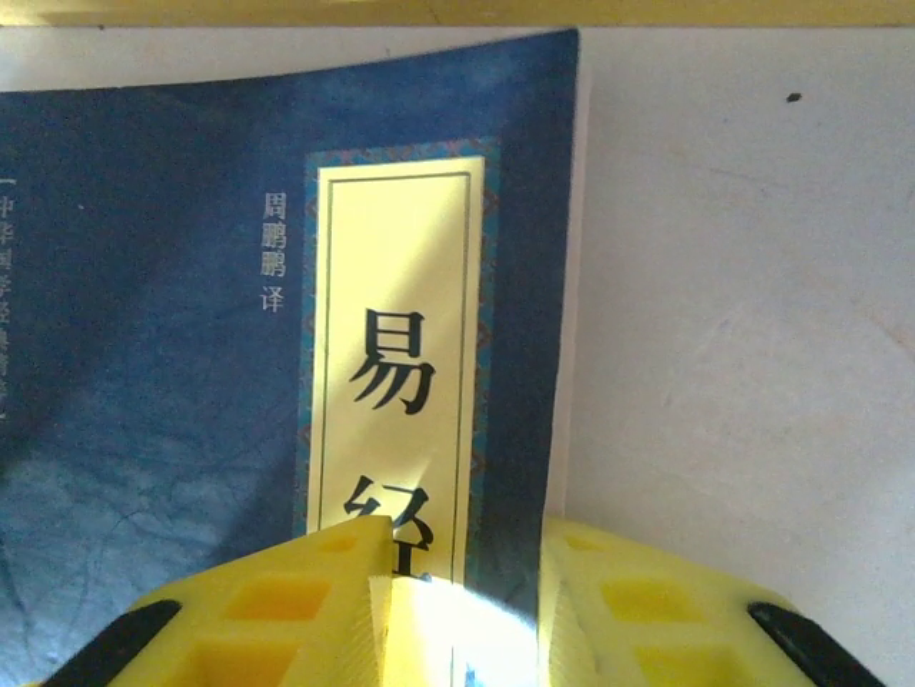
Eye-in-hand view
In this picture, the book at (288, 292) is left of the gripper or right? Reply in plain English. Confirmed: left.
Checking: how far is the book at (288, 292) from my camera right now? Give it in centimetres. Reply in plain English. Roughly 9.3 centimetres from the viewpoint.
which way in the cam pic up or down so the jaws face the book at (288, 292)
Reply in plain English. Head up to aim at the book at (288, 292).
